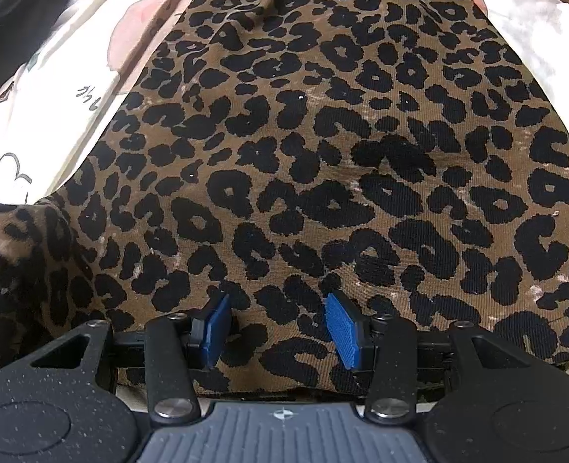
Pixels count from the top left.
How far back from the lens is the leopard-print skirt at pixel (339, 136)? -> 172 millimeters
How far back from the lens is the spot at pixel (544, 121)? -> 155 millimeters
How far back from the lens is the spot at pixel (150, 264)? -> 171 millimeters
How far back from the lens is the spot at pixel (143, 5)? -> 320 millimeters
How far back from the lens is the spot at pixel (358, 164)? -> 170 millimeters
